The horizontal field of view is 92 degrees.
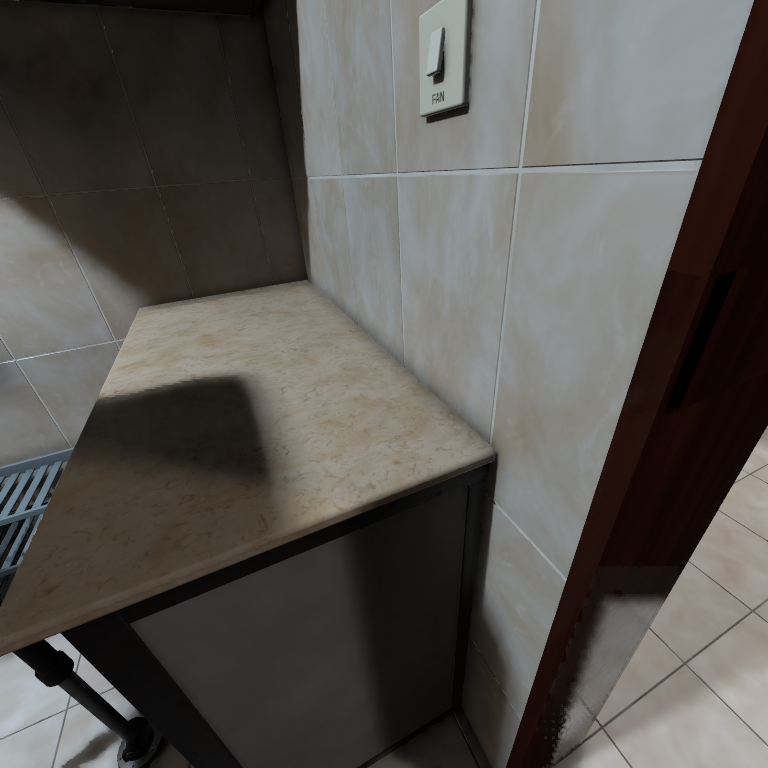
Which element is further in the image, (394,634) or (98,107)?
(98,107)

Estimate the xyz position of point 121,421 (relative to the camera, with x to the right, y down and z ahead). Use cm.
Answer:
(-41.3, 5.9, 57.5)

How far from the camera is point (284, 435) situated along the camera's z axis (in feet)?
1.70

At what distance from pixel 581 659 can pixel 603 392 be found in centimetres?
42.1

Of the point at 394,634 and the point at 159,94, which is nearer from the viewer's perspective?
the point at 394,634

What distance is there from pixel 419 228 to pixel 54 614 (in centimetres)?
56.6

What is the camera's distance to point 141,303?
110.9cm

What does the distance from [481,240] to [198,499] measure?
0.43 meters

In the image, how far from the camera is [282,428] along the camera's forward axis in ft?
1.75

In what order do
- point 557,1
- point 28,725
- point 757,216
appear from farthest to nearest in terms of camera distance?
point 28,725
point 557,1
point 757,216

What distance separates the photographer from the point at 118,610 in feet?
1.16

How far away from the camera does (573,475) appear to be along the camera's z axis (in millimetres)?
358

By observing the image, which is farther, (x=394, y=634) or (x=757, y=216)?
(x=394, y=634)

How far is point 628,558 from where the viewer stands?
0.39m

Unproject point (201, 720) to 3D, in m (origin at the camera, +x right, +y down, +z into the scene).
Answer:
(-0.243, 0.448, 0.487)

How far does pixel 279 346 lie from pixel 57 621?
1.820 ft

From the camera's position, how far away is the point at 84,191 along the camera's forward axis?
949 millimetres

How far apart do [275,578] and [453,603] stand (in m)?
0.36

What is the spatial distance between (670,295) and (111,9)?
4.193 feet

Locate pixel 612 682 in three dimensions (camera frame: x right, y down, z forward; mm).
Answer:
(412, 538, 660)

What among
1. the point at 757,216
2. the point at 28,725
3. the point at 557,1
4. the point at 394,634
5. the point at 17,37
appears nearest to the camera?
the point at 757,216

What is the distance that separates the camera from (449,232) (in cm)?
44.3

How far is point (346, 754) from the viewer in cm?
74.9
